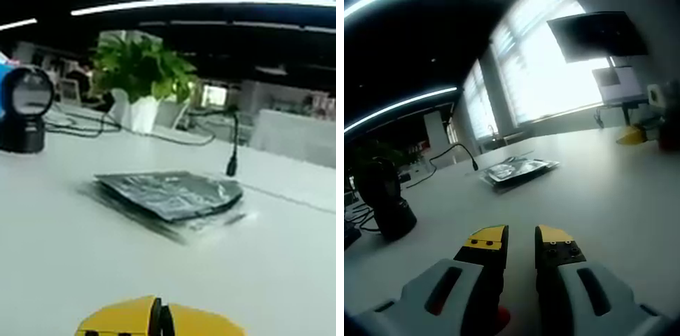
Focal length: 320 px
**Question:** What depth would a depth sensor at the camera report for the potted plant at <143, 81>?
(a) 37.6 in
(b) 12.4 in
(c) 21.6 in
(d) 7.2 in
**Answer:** (a)

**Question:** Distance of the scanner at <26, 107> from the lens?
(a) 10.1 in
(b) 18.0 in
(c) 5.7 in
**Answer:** (b)

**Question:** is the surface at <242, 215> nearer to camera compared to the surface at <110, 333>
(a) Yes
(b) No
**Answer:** (b)

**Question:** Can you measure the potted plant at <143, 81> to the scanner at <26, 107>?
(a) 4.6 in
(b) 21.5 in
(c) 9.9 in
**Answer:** (b)

